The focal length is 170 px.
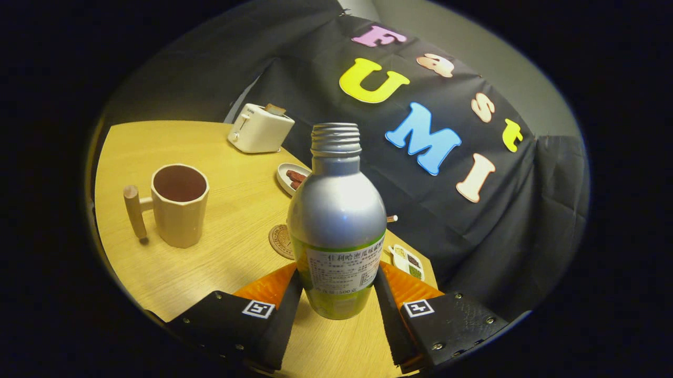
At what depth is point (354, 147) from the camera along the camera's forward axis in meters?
0.09

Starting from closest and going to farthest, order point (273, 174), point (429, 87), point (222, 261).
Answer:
1. point (222, 261)
2. point (273, 174)
3. point (429, 87)

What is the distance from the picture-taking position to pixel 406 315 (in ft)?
0.20

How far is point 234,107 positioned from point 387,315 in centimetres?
131.6

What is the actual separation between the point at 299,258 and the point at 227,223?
24.4 centimetres

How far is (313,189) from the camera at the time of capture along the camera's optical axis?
0.09 meters

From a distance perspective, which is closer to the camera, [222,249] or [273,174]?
[222,249]

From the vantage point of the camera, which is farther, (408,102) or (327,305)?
(408,102)

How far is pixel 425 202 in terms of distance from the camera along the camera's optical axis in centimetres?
73.8

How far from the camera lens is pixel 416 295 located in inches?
3.27

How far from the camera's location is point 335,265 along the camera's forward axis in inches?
3.51

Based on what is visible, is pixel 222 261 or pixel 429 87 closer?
pixel 222 261

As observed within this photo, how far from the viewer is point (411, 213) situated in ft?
2.52

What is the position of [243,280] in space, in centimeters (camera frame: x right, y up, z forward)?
(-14.0, -13.8, 18.9)

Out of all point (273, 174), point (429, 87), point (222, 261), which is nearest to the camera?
point (222, 261)

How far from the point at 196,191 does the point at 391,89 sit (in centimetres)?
86.6

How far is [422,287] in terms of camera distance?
0.300 ft

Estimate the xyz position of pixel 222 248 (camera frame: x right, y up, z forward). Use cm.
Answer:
(-18.8, -9.6, 21.4)

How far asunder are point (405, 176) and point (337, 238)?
2.397ft

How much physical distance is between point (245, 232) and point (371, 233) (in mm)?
265

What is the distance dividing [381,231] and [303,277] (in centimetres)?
6.9

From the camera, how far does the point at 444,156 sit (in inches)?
26.39

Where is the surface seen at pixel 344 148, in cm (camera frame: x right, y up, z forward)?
(0.2, 2.7, 8.3)
